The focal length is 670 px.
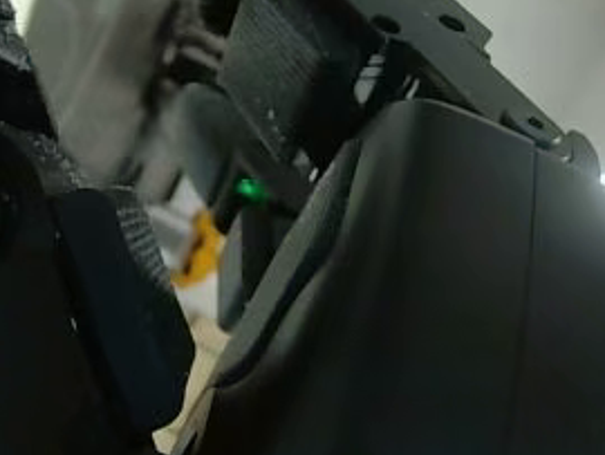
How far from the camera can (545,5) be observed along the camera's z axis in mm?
5202

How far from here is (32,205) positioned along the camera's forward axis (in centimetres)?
6.9

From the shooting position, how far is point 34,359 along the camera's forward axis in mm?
66

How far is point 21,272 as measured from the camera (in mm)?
67

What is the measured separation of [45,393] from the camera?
6.6cm

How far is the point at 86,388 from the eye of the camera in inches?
2.64
